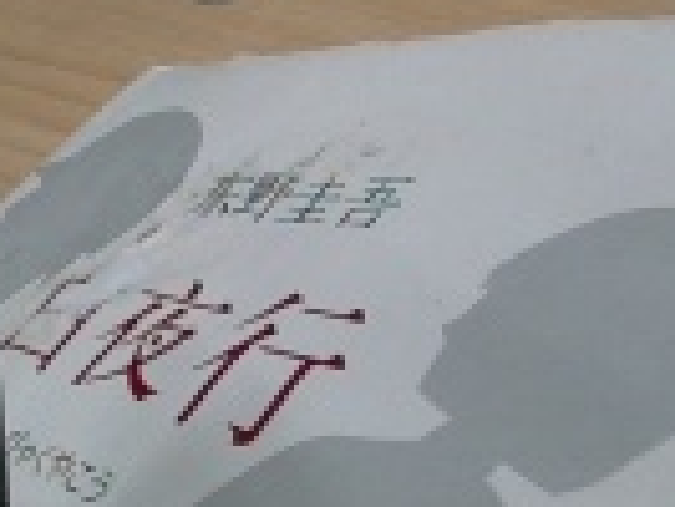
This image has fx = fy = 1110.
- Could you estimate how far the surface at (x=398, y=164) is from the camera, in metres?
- 0.149 metres.
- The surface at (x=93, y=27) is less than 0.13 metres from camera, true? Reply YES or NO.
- NO.
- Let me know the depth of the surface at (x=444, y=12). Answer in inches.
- 10.2 inches.
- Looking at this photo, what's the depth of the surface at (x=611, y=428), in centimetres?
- 8.3 centimetres.
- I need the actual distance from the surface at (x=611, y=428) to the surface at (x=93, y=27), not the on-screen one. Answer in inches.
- 9.8 inches.
